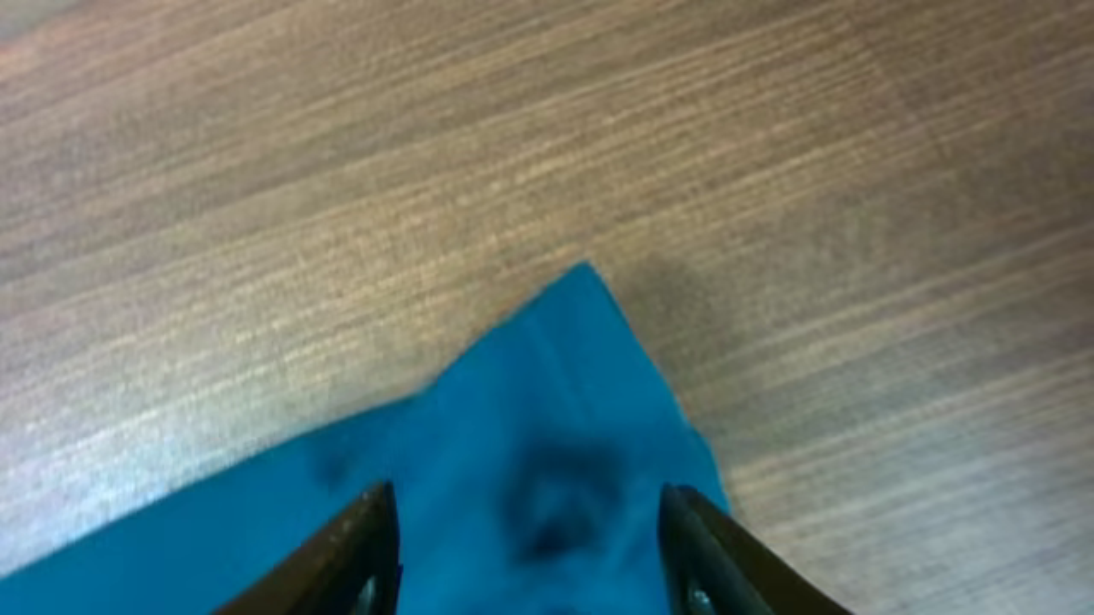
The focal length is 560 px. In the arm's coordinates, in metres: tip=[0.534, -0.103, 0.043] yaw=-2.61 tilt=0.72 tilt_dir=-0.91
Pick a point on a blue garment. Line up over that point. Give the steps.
Blue garment: at (530, 451)
Where the gripper would land: (562, 496)
Offset right in the image ≈ -0.008 m
Offset up in the image ≈ 0.010 m
Image right, in the arm's axes = (cos(yaw), sin(yaw)) = (cos(-2.61), sin(-2.61)) = (-0.862, -0.507)
Image up, in the arm's axes = (-sin(yaw), cos(yaw)) = (0.507, -0.862)
Move = offset right × image right + offset up × image up = -0.008 × (-0.862, -0.507) + 0.010 × (0.507, -0.862) = (0.012, -0.005) m
Target = tip + move = (0.534, -0.103) + (0.012, -0.005) = (0.546, -0.108) m
Length of the move = √(0.012² + (-0.005)²) = 0.013 m
Already lined up (within 0.02 m)? 0.013 < 0.02, so yes
